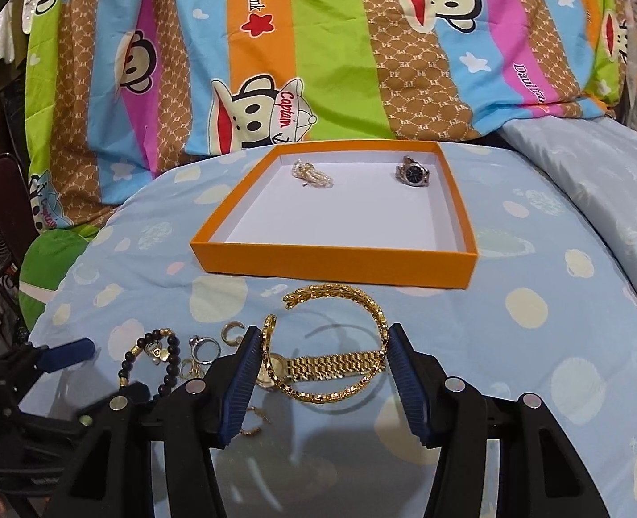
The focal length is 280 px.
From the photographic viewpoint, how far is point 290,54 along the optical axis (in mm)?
420

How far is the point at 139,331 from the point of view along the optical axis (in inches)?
7.38

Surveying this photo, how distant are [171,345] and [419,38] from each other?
61.7 cm

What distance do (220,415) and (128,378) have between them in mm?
152

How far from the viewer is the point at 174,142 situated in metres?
0.50

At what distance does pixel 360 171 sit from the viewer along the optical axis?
1.029 feet

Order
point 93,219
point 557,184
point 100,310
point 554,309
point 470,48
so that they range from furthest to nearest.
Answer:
point 93,219 > point 470,48 > point 557,184 > point 100,310 > point 554,309

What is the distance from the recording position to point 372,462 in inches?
4.12

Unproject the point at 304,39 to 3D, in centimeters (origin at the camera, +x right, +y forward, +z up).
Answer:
(-3.0, 41.0, 42.5)

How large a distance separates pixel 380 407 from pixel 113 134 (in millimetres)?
713

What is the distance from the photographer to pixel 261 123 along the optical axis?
44.6 centimetres

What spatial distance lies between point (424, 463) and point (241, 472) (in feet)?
0.30

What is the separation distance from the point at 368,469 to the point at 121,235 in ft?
1.26

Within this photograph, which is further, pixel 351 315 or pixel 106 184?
pixel 106 184

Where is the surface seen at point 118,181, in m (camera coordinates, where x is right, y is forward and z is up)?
(-0.480, 0.519, 0.187)

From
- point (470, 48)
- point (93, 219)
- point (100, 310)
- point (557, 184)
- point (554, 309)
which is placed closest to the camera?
point (554, 309)

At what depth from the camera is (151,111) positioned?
1.685 ft

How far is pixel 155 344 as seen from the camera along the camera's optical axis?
175 mm

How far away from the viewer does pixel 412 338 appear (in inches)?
5.98

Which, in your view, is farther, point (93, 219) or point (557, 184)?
point (93, 219)

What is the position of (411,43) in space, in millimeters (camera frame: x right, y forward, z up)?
(173, 389, 414)

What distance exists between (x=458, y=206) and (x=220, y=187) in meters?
0.28

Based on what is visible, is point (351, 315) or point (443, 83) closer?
point (351, 315)
